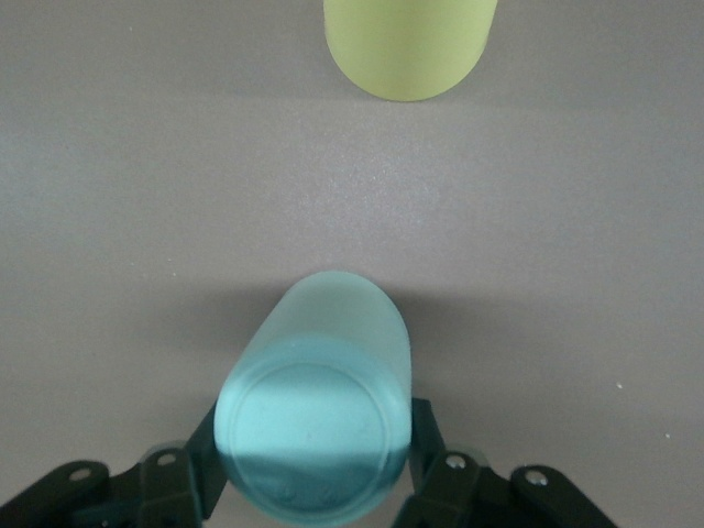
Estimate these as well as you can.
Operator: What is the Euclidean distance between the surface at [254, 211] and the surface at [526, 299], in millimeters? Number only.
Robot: 133
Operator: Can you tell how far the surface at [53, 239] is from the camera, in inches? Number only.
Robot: 8.1
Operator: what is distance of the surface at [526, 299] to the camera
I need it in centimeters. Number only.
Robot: 19.6
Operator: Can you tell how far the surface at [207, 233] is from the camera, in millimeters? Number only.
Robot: 203
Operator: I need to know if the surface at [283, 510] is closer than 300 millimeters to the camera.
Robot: yes
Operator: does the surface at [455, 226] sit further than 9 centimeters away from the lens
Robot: yes
